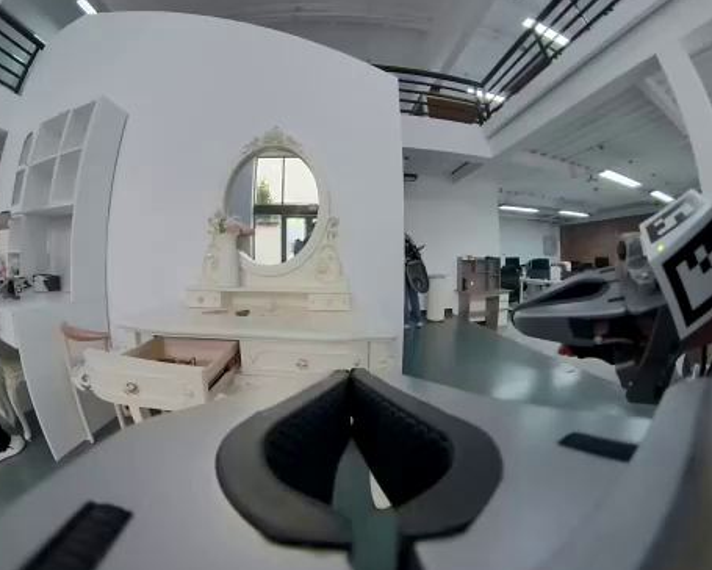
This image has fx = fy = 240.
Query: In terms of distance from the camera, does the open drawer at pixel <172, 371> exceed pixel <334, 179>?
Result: no
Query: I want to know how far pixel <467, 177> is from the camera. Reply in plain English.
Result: I'd estimate 152.3 inches.
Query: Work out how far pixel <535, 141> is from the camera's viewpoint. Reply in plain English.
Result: Depth: 89.9 inches.
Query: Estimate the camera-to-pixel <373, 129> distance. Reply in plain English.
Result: Close to 41.4 inches.
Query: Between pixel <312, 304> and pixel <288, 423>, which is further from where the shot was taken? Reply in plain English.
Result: Pixel <312, 304>, by depth.
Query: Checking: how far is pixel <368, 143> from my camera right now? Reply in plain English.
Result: The camera is 41.6 inches from pixel <368, 143>.
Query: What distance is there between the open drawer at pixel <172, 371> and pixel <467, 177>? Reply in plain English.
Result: It comes to 187.1 inches.
